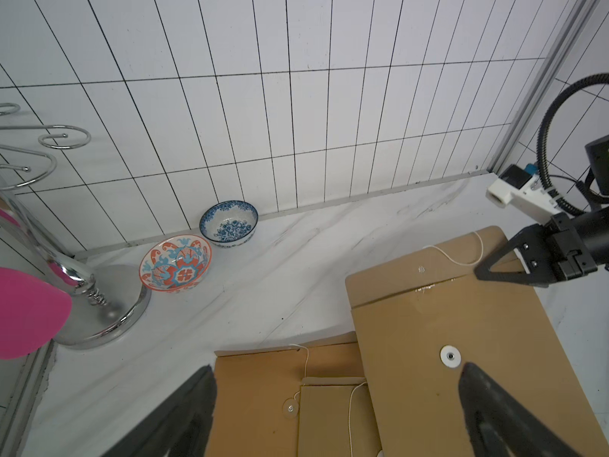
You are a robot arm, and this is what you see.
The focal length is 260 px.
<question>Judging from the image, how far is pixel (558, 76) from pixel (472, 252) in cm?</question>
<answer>62.8 cm.</answer>
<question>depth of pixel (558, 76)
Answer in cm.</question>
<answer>59.1 cm.</answer>
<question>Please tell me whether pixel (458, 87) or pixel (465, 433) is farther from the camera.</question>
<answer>Pixel (458, 87).</answer>
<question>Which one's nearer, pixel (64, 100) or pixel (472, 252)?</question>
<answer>Pixel (472, 252).</answer>
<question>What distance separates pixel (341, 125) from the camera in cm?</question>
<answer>56.4 cm.</answer>
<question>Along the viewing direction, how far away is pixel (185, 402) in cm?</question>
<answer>7.9 cm.</answer>
